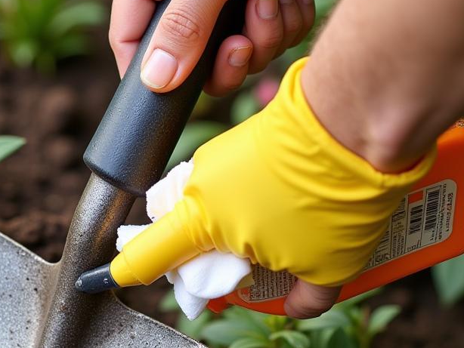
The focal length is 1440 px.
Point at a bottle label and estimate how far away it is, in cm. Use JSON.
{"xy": [394, 244], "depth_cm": 67.5}
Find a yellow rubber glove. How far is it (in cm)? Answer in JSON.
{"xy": [274, 200], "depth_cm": 62.5}
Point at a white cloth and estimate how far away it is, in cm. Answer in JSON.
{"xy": [198, 269], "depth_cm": 66.4}
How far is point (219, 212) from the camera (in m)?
0.639
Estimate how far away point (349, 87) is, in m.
0.589
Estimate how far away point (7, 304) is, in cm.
77.8
